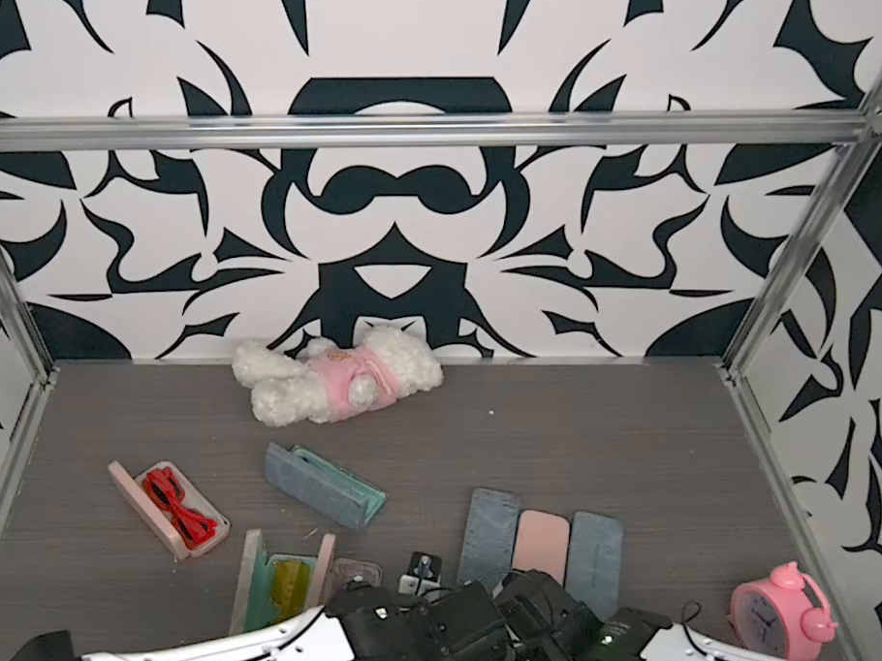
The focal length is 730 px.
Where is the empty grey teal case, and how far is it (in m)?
(308, 476), 0.991 m
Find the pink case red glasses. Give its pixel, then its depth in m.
(189, 524), 1.007 m
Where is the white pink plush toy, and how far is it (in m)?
(327, 379), 1.079 m
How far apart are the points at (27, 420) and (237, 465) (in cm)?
40.6
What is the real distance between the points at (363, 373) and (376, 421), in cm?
8.5
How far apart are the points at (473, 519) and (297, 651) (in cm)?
54.2
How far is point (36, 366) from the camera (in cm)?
123.3
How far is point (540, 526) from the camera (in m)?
0.998
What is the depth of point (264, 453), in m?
1.015
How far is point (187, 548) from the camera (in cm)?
98.4
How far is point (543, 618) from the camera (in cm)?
67.0
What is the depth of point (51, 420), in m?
1.184
